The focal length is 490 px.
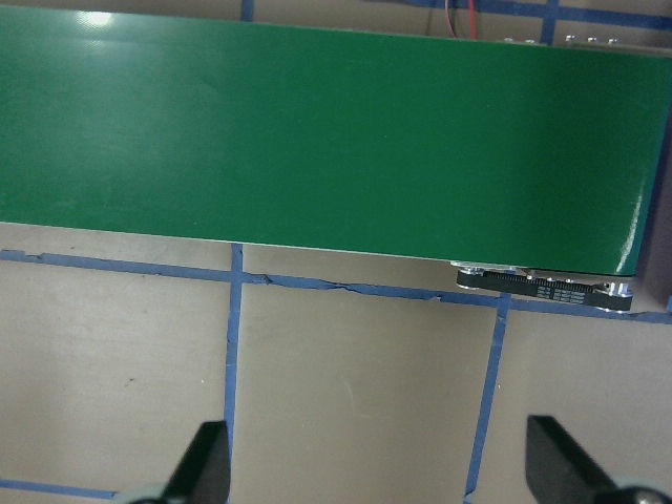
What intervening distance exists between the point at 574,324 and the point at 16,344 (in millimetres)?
512

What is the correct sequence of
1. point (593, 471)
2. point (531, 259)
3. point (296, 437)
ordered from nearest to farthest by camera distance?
1. point (593, 471)
2. point (531, 259)
3. point (296, 437)

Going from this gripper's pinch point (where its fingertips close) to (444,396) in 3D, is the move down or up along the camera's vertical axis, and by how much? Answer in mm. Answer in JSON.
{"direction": "down", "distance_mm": 76}

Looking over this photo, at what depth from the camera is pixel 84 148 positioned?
0.338 metres

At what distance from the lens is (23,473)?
0.482m

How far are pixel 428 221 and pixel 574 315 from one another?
7.29 inches

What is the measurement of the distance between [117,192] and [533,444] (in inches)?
12.26

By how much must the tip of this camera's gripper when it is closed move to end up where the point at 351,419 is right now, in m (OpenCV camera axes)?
(-0.002, 0.100, 0.296)

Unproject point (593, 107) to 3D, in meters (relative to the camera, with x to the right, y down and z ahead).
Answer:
(0.168, -0.095, 0.324)

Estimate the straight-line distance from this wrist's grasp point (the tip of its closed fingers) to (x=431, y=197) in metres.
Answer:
0.209

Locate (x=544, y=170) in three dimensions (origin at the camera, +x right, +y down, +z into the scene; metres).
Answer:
(0.139, -0.054, 0.334)

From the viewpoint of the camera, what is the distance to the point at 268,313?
0.436 meters

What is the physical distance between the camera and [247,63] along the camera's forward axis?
1.063 ft

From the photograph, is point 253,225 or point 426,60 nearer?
point 426,60

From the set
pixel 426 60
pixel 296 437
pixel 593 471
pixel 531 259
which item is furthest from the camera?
pixel 296 437

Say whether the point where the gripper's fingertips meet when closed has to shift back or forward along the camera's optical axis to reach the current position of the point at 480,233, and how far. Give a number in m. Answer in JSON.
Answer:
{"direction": "forward", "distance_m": 0.182}

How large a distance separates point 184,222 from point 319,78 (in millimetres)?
138

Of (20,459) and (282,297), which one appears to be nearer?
(282,297)

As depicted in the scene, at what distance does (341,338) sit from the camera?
0.439m

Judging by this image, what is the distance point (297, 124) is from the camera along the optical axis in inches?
13.05

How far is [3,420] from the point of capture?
1.541ft

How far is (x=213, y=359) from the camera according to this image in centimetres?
44.8

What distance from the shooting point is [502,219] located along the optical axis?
0.340m

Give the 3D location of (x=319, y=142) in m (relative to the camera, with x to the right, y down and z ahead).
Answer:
(-0.015, -0.073, 0.334)

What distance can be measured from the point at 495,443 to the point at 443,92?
1.068 ft

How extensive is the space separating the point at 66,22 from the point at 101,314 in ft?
0.805

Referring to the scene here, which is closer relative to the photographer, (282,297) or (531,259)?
(531,259)
